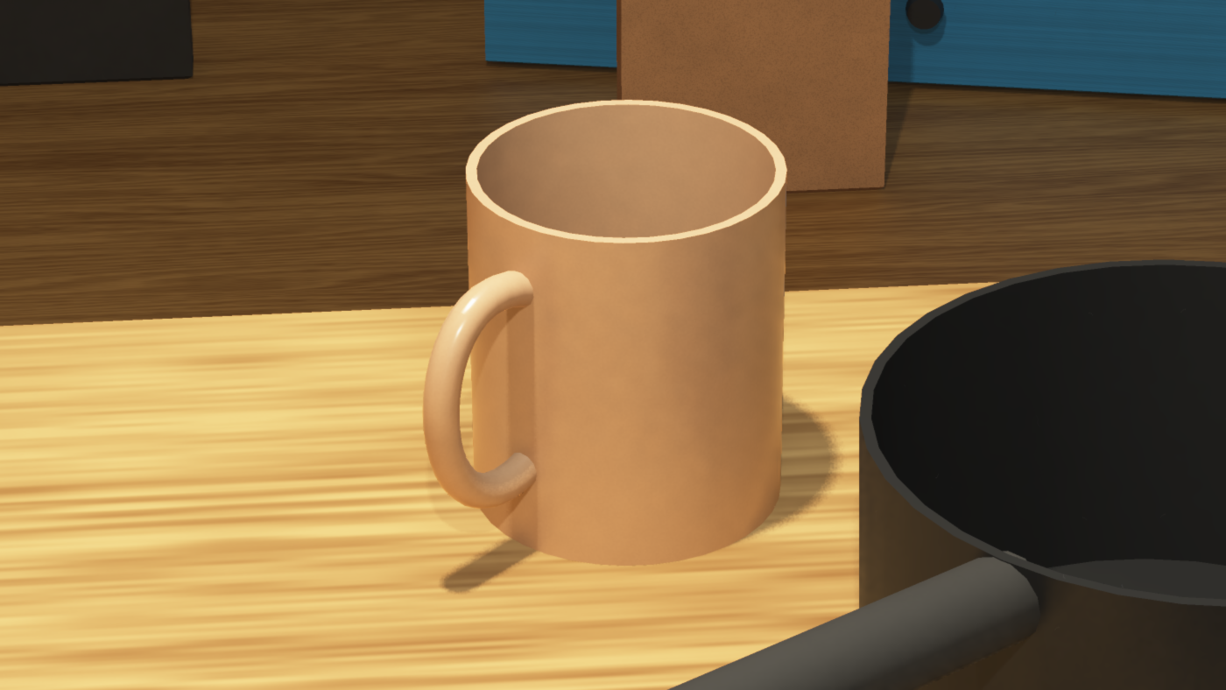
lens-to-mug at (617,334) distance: 1018 mm
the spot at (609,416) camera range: 1031 mm
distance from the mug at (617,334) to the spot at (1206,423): 162 mm
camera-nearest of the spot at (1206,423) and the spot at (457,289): the spot at (1206,423)
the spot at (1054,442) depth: 1026 mm
